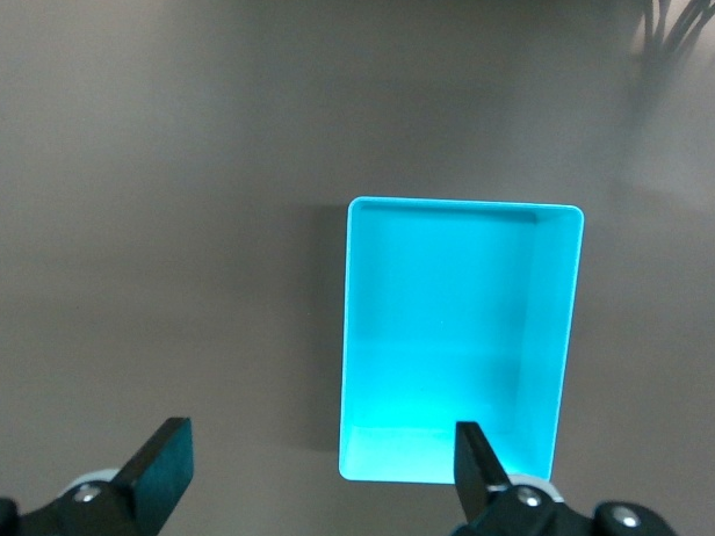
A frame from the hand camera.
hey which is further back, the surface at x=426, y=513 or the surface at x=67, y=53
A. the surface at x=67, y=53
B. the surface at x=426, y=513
B
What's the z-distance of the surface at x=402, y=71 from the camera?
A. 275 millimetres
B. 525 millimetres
B
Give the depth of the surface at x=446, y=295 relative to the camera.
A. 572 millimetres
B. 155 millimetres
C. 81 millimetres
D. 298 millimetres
A
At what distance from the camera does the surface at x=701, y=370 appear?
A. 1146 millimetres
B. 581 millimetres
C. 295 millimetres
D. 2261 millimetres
B
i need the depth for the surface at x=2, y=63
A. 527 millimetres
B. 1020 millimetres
A
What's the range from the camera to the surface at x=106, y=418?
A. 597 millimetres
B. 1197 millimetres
A
